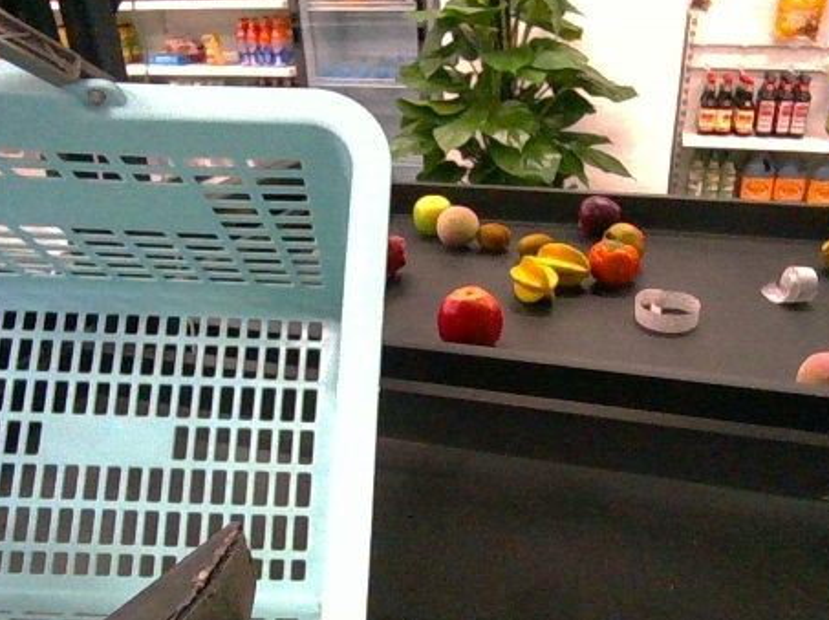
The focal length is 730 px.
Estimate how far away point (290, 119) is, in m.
0.294
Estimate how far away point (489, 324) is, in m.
1.040
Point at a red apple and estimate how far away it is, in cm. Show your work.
Pixel: (469, 319)
Endpoints: (438, 315), (502, 315)
Size in the image = 502 - 438 = 64 px
Physical size ≈ 9.2 cm
Distance = focal length * physical size / size in the image = 730 * 9.2 / 64 = 104.9 cm
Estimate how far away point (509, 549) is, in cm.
68.6
